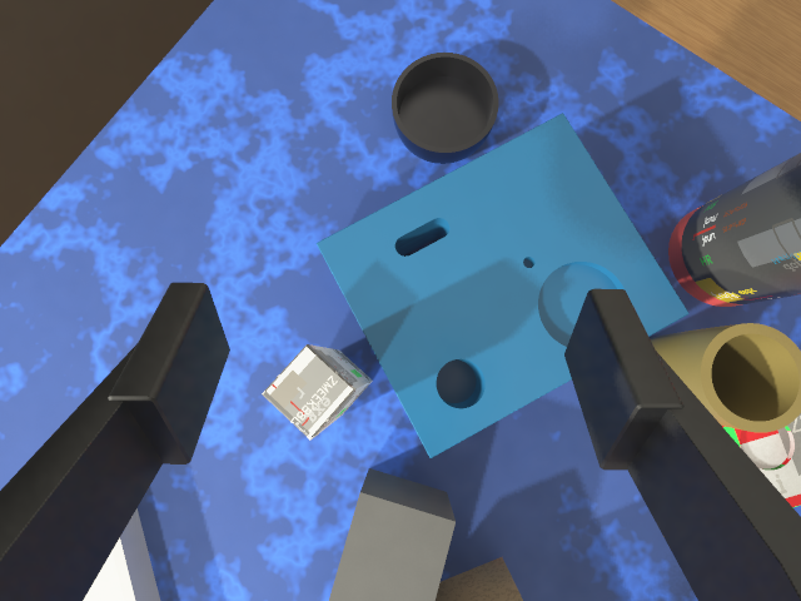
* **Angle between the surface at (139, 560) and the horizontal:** 90 deg
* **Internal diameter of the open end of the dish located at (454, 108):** 61 millimetres
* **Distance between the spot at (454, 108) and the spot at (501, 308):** 149 millimetres
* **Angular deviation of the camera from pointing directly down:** 7 deg
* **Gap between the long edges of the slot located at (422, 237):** 12 millimetres
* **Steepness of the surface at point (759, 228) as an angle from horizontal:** 90 deg
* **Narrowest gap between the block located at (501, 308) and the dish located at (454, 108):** 17 millimetres
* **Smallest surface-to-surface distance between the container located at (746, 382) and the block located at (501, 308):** 7 millimetres
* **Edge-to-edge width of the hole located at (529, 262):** 6 millimetres
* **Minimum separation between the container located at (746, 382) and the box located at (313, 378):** 155 millimetres
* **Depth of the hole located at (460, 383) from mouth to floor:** 34 millimetres
